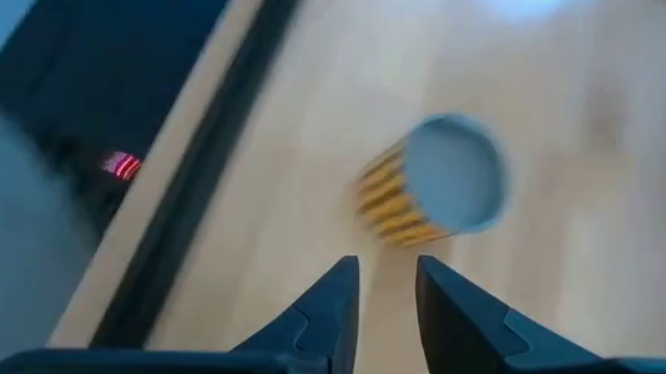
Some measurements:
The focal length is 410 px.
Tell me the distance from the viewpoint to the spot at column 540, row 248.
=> 278 mm
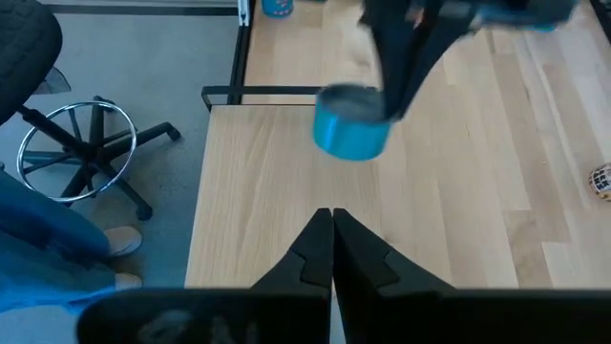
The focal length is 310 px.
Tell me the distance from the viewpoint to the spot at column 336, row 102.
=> 238 mm
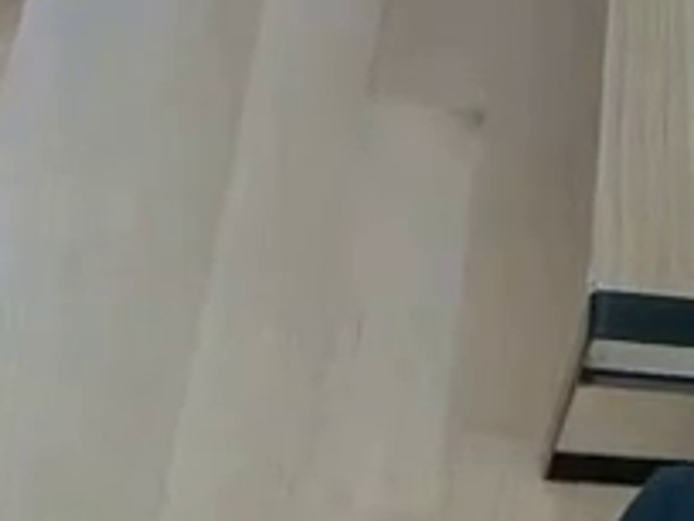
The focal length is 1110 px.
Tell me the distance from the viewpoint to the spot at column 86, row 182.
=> 453 mm
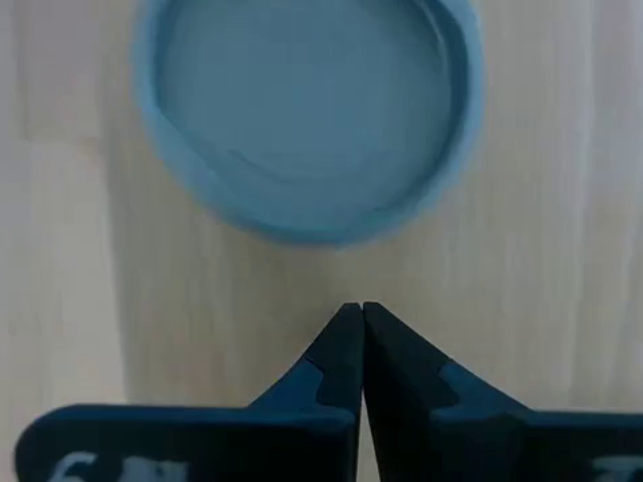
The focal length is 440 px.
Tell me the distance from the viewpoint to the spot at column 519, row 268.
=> 121 mm
